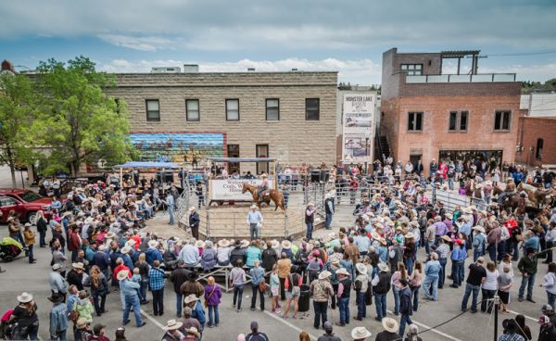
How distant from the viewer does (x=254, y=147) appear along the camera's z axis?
1199 inches

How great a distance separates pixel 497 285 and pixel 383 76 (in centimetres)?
3040

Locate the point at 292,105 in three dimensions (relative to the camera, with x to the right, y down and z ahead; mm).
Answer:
(1067, -4852, 29828)

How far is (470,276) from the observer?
1127 cm

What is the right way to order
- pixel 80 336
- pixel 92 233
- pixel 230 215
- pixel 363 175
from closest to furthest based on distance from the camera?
pixel 80 336 < pixel 92 233 < pixel 230 215 < pixel 363 175

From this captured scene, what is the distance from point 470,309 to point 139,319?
9.33 m

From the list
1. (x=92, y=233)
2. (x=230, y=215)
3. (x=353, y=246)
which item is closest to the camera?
(x=353, y=246)

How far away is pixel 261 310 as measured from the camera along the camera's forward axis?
11734mm

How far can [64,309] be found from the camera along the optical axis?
934 centimetres

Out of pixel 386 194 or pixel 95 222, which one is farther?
pixel 386 194

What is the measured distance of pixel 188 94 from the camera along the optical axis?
29.8 meters

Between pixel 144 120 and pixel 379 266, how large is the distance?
78.5ft

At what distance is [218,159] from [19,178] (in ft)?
75.9

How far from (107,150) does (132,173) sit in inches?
81.5

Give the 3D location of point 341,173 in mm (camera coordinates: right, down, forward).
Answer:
(4270, 218, 27016)

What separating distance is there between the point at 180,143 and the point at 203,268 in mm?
18879

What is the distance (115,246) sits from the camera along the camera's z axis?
12234mm

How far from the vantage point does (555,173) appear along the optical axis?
26.7m

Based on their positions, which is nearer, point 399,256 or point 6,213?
point 399,256

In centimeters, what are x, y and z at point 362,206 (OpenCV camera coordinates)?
(435, 183, 2061)

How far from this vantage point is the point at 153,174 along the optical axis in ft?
98.8

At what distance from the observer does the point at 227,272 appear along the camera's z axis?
42.6 feet

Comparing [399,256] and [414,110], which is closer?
[399,256]
